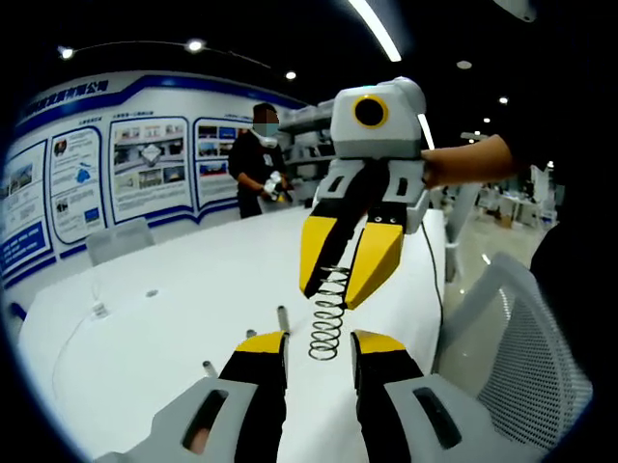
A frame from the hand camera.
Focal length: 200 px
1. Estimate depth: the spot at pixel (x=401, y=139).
5.4 in
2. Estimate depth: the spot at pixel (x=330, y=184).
6.0 in
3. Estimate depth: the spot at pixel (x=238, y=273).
21.1 in
